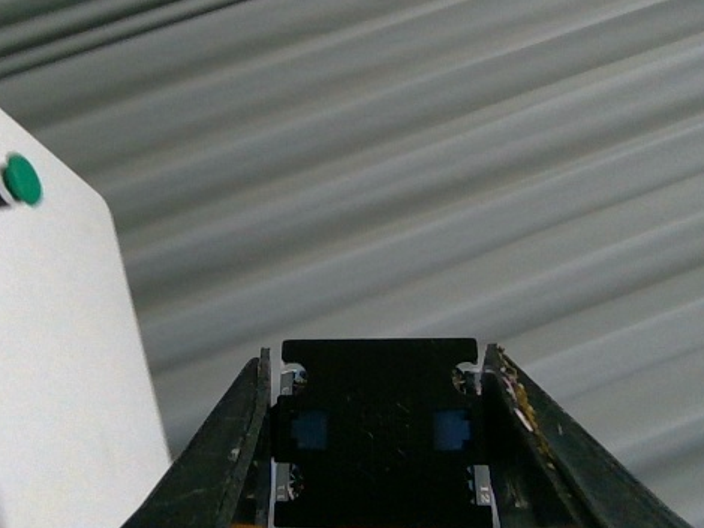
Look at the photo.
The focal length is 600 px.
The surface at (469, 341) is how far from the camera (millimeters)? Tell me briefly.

The surface at (469, 341) is at a depth of 97 mm.

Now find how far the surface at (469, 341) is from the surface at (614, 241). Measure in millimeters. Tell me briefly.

The real-world distance between the surface at (614, 241) and the surface at (469, 341) is approximately 995 mm.

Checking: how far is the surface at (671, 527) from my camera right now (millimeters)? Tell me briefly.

Along the camera's viewing axis, the surface at (671, 527) is 66 mm out.

